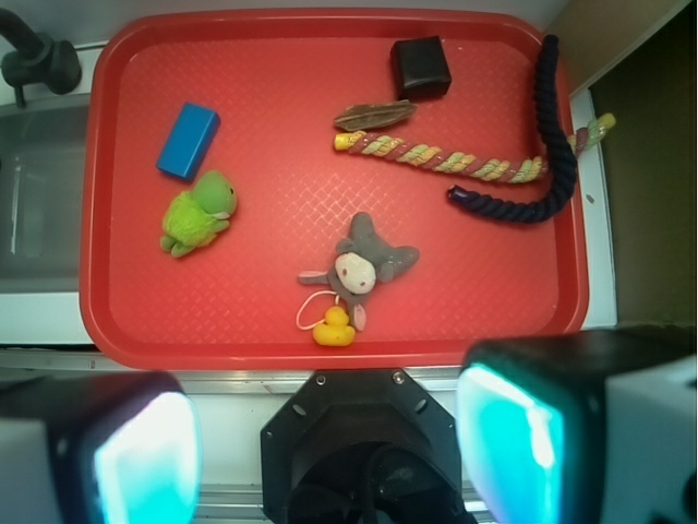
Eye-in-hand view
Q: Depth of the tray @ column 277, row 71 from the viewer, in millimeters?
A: Estimated at 311 millimeters.
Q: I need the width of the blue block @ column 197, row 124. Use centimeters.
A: 3.3 centimeters wide.
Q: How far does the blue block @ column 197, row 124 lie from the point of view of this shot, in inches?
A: About 11.5 inches from the camera.
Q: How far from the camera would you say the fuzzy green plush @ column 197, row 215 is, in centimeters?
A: 27.4 centimeters.
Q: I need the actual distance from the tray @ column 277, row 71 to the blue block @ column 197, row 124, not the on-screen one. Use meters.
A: The distance is about 0.086 meters.
